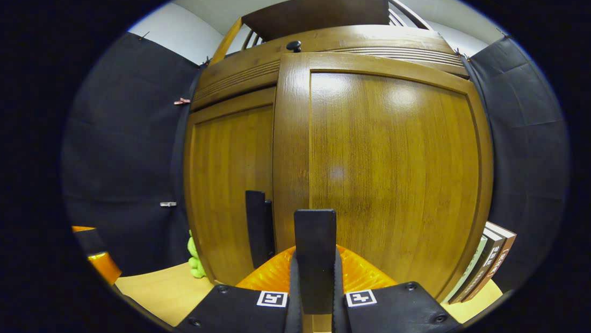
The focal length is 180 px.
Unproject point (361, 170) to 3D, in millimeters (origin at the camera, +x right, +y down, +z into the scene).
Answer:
(62, 5, 155)

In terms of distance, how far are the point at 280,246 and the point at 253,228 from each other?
71 millimetres

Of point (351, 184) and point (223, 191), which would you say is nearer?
point (351, 184)

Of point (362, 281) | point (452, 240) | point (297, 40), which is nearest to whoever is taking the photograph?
point (362, 281)

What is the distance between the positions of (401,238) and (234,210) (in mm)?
261

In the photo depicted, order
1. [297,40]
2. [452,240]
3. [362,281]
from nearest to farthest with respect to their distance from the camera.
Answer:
[362,281]
[452,240]
[297,40]

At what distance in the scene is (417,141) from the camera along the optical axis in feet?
0.463

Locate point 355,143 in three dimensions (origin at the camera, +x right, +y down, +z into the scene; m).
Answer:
(0.057, -0.025, 0.158)

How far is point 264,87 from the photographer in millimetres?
274

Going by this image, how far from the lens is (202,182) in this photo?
32.0 cm

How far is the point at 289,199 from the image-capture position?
0.165 metres

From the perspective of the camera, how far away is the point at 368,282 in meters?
0.066

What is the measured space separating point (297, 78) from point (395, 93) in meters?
0.106

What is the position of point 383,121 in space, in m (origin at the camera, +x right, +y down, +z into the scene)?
(0.087, -0.052, 0.150)

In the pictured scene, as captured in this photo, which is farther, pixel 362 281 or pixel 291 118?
pixel 291 118

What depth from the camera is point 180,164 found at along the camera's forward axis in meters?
0.816

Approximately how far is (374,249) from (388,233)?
25mm

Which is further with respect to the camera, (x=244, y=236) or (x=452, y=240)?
(x=244, y=236)

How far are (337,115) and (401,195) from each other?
11.2 cm

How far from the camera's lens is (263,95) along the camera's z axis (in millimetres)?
269

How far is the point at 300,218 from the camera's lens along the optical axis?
0.103 metres

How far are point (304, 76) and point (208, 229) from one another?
36.0 centimetres

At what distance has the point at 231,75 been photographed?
0.307 meters
